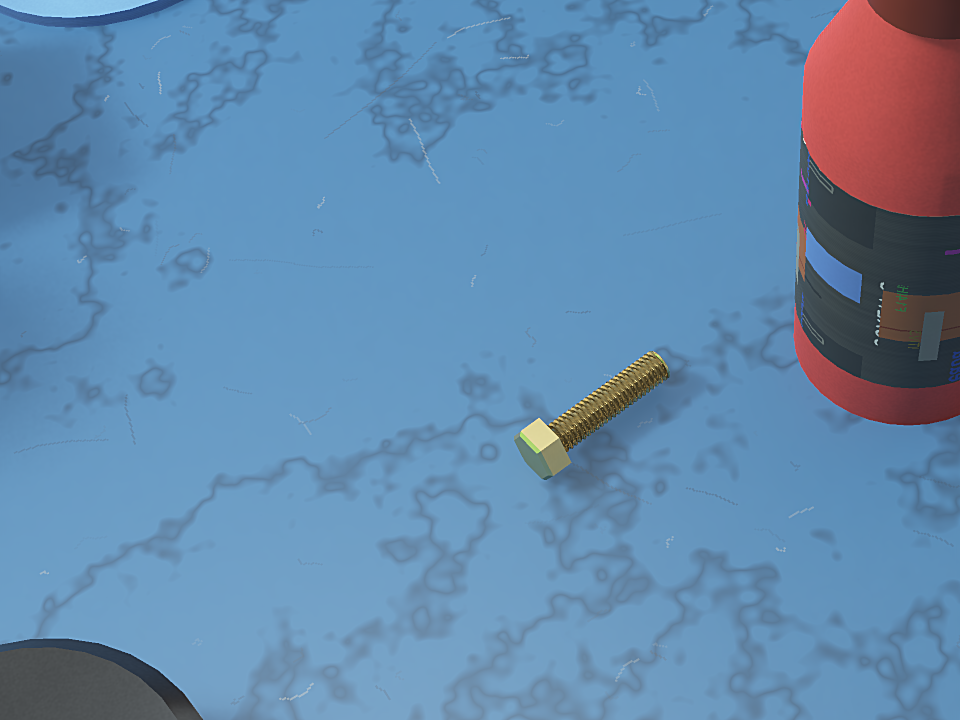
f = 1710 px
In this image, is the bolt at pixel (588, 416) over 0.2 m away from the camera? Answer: Yes.
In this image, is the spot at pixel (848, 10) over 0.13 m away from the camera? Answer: Yes.
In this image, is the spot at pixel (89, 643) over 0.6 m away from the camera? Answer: No.
